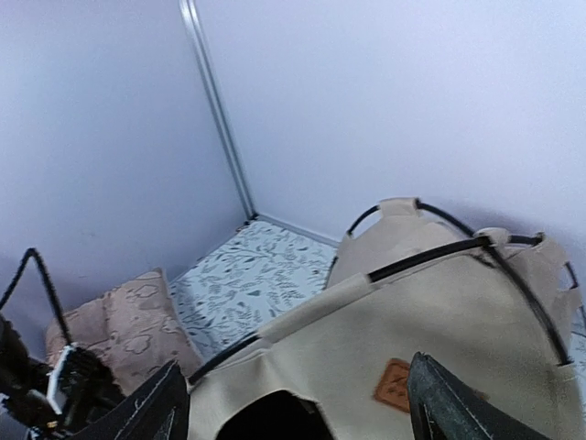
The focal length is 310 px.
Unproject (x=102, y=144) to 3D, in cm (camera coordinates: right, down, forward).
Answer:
(-43.8, -16.8, 60.5)

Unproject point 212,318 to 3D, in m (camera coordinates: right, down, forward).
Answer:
(-0.174, 0.214, 0.630)

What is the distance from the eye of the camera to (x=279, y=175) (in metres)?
0.794

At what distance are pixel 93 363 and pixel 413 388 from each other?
239 mm

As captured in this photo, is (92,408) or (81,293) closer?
(92,408)

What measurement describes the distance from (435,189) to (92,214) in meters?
0.727

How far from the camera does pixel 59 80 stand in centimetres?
48.8

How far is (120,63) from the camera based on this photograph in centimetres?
57.9

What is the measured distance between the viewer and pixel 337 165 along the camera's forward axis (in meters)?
0.637

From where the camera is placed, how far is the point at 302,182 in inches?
29.39

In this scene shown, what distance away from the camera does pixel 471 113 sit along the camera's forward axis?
38.8cm

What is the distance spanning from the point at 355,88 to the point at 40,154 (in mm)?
650

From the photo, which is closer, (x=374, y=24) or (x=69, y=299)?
(x=374, y=24)

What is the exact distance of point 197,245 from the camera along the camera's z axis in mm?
876

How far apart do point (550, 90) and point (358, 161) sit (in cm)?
37.4

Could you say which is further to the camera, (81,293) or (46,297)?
(81,293)

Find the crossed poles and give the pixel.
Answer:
(430, 252)

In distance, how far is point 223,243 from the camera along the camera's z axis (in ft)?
2.853
